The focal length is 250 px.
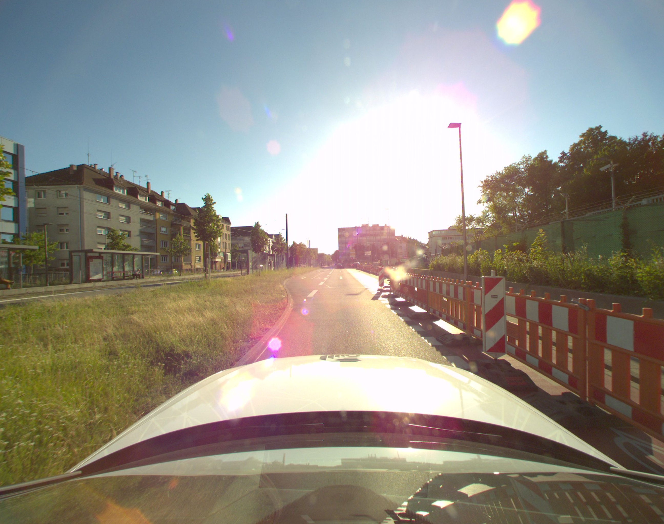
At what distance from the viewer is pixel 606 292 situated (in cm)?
543

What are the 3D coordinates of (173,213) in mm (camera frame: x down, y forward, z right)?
(-11438, 60996, -40055)

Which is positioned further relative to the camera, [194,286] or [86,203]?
[86,203]

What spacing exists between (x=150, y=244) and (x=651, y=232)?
222ft

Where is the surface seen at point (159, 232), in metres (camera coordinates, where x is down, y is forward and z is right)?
(-6.27, 56.94, -40.50)

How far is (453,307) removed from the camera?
5260 millimetres

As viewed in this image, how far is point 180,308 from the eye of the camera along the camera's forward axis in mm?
7440

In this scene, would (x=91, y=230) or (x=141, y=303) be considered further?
(x=91, y=230)

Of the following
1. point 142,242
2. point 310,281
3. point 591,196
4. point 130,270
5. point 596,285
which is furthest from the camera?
point 142,242

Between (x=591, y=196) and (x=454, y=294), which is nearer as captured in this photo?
(x=454, y=294)

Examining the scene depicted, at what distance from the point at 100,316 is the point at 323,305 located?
626 centimetres

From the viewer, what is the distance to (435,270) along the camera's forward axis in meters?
20.8

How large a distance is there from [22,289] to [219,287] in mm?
14008

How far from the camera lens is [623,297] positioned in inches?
193

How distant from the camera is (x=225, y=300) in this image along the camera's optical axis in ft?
31.1

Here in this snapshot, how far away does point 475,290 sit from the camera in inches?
478

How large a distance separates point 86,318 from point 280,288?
8.69 m

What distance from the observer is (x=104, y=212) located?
43367mm

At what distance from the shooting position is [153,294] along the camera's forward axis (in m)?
11.0

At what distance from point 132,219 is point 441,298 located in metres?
61.5

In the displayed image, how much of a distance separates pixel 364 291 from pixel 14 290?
2021 centimetres

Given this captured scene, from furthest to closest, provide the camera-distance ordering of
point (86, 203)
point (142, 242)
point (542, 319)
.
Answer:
point (142, 242)
point (86, 203)
point (542, 319)

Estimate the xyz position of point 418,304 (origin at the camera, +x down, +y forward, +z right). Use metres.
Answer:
(1.31, 7.55, 2.48)
